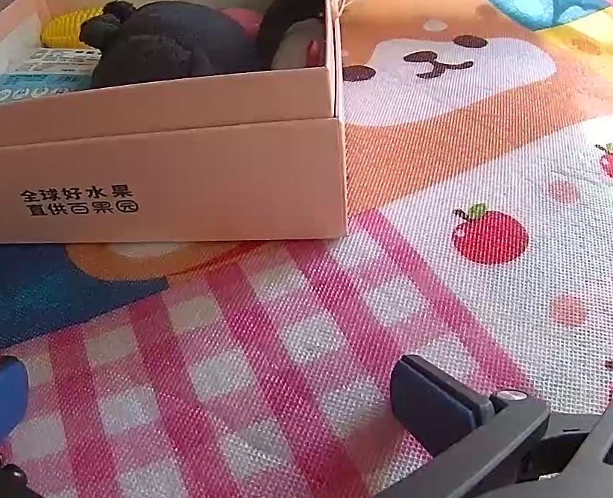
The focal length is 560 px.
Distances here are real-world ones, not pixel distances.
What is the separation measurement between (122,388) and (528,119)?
218mm

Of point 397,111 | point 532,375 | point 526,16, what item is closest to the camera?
point 532,375

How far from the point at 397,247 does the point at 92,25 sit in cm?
15.4

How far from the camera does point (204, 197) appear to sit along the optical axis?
0.644 ft

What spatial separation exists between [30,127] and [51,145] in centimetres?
1.0

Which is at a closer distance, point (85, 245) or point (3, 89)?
point (85, 245)

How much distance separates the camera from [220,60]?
215 mm

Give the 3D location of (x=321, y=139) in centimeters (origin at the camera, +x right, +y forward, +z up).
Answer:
(0.5, 18.2, 3.6)

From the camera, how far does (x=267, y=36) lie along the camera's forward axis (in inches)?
10.36

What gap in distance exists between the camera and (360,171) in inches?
9.27

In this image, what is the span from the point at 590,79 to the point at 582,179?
0.358 ft

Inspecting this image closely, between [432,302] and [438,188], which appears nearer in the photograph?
[432,302]

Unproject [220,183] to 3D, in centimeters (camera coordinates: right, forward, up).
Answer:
(-3.0, 19.3, 2.3)

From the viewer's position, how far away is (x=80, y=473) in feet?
0.465

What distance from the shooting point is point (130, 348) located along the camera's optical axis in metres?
0.176

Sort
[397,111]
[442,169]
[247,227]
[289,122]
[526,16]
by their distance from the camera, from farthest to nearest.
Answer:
[526,16] > [397,111] > [442,169] > [247,227] > [289,122]

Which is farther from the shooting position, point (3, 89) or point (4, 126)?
point (3, 89)

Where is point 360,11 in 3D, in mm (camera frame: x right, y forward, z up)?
(42, 363, 164)

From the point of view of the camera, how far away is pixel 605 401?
14.4 centimetres

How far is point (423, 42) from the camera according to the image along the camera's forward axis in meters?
0.326

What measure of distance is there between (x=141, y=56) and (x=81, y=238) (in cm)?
7.7

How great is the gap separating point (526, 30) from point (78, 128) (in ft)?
0.981

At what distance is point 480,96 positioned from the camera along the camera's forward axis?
10.79 inches
